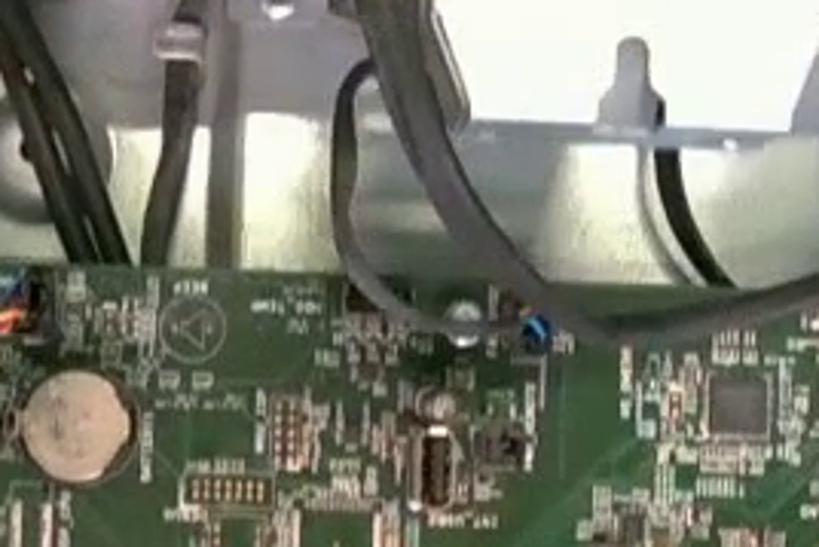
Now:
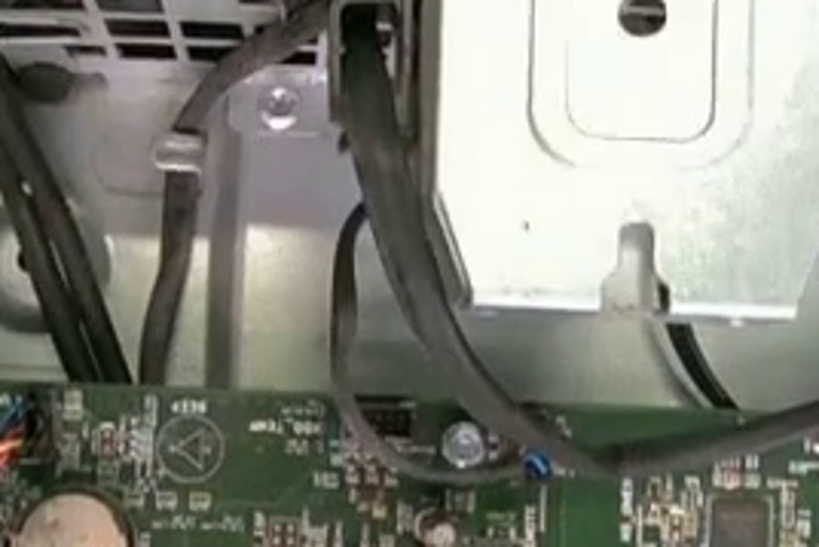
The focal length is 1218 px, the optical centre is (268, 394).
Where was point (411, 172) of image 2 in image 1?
[409, 8]
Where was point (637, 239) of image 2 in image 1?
[633, 55]
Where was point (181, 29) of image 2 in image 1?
out of view
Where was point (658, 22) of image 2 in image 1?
out of view
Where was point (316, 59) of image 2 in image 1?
out of view
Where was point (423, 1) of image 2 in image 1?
out of view
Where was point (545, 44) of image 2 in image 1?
out of view
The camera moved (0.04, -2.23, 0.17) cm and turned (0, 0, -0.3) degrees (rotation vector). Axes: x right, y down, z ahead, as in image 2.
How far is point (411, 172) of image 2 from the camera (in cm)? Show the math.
Same point in image 1: (409, 8)
Lens distortion: small
With the camera's turn undone = (409, 8) rotated by (0, 0, 0.3) degrees = (411, 9)
Parallax in y = 9 − 172 = -163 px
Pixels from centre = 9 − 394 = -385 px
Depth = (focal length × move down − pixels from centre × move ahead) / parallax = (1218 × (-2.23) − (-385) × 0.17) / (-163) = (-2716.14 − (-65.45)) / (-163) = -2650.69 / (-163) = 16.3 cm
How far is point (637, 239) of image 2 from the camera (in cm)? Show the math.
Same point in image 1: (633, 55)
Lens distortion: small
With the camera's turn undone = (633, 55) rotated by (0, 0, 0.3) degrees = (635, 57)
Parallax in y = 57 − 239 = -182 px
Pixels from centre = 57 − 394 = -337 px
Depth = (focal length × move down − pixels from centre × move ahead) / parallax = (1218 × (-2.23) − (-337) × 0.17) / (-182) = (-2716.14 − (-57.29)) / (-182) = -2658.85 / (-182) = 14.6 cm
